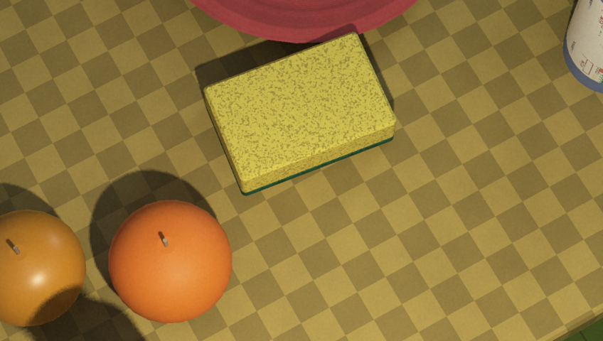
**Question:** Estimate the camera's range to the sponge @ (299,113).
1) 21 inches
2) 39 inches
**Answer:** 2

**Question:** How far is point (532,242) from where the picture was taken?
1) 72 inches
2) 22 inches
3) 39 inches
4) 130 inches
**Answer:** 3

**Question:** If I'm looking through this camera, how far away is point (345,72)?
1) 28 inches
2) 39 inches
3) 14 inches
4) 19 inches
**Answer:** 2

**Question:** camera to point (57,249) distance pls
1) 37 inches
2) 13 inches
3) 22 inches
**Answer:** 1

